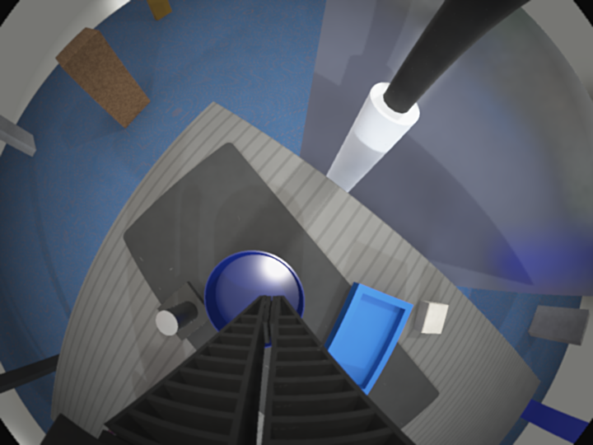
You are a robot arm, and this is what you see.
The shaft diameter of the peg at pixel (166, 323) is 27 mm.
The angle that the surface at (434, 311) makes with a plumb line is 90°.
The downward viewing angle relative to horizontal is 81°.
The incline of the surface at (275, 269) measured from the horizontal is 0°.
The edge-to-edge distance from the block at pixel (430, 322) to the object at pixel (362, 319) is 28 mm.
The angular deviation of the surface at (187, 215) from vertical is 90°.
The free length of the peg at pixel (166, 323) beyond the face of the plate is 59 mm.
